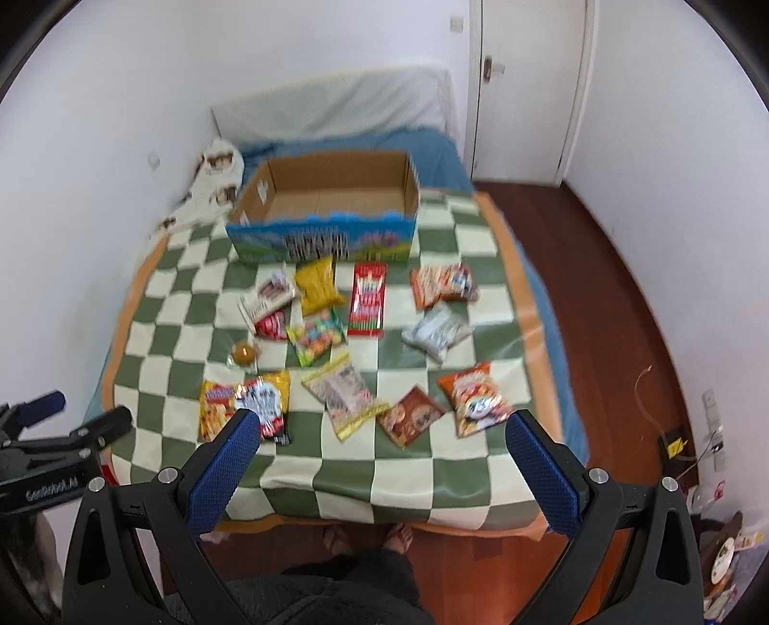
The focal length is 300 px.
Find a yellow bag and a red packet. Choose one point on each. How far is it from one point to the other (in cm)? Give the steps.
Yellow bag: pixel (317, 286), depth ≈ 51.0 cm
Red packet: pixel (368, 298), depth ≈ 51.0 cm
Offset across the image ≈ 9.2 cm
Depth offset = 51.0 − 51.0 = 0.0 cm
Straight-line distance = √(offset across the image² + depth offset²) = √(9.2² + 0.0²) = 9.2 cm
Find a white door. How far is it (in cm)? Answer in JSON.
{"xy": [524, 87], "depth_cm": 132.5}
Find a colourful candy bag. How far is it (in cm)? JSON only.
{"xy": [317, 337], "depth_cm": 48.4}
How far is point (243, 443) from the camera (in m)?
0.10
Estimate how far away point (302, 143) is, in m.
1.62
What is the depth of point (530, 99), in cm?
139.5
